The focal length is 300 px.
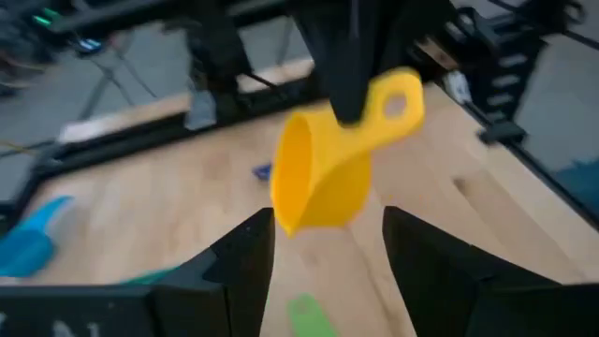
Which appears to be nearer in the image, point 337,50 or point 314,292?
point 337,50

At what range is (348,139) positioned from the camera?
138 mm

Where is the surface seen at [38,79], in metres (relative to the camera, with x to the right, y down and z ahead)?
(-2.793, -0.984, 3.185)

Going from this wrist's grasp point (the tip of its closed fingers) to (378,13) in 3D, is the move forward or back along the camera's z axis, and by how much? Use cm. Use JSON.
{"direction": "forward", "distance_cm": 2.3}

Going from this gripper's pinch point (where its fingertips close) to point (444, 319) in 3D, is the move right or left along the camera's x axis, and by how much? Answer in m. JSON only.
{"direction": "right", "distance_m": 0.023}

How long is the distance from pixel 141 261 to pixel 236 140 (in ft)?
0.756

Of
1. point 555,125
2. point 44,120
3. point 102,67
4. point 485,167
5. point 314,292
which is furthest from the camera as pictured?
point 102,67

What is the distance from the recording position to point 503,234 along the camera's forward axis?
12.43 inches

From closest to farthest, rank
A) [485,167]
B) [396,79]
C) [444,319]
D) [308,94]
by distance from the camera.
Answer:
[444,319] → [396,79] → [485,167] → [308,94]

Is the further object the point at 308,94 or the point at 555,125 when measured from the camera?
the point at 555,125

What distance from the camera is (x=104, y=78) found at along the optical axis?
288.3cm

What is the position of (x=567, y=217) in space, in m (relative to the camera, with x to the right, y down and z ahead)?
(0.280, 0.048, 0.316)

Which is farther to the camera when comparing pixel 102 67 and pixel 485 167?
pixel 102 67

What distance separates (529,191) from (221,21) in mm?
465

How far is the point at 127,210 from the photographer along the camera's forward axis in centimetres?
44.4

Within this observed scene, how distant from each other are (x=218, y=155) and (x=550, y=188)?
0.447 metres

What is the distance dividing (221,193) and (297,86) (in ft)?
0.783

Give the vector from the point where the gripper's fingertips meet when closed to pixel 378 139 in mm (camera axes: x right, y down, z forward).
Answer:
(22, -33, 16)

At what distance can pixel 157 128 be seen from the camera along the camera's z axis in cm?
55.0

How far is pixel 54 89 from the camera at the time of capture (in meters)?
2.910

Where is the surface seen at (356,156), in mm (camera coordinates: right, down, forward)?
(25, -7, 137)

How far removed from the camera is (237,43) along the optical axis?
1.546 feet

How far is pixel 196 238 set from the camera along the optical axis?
38.6 cm

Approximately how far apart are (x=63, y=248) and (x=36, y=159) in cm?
23.7

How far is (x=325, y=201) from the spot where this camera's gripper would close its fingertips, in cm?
5.6

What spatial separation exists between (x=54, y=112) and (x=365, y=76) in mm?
3266

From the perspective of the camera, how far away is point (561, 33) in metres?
0.543
